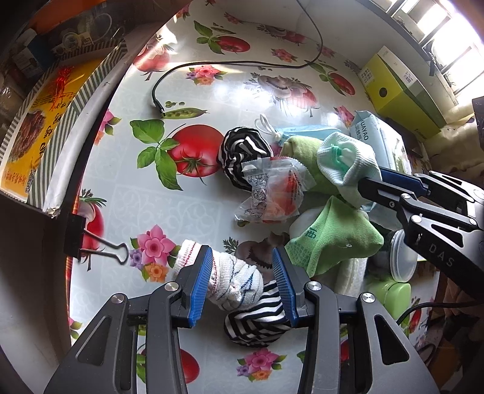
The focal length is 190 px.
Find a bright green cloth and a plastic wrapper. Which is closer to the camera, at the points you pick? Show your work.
Bright green cloth: at (341, 233), depth ≈ 14.0 cm
Plastic wrapper: at (279, 182), depth ≈ 16.3 cm
Depths: 14.0 < 16.3
Closer to the camera: bright green cloth
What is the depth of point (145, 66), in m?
0.19
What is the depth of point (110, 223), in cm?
16.3
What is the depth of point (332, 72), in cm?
30.4
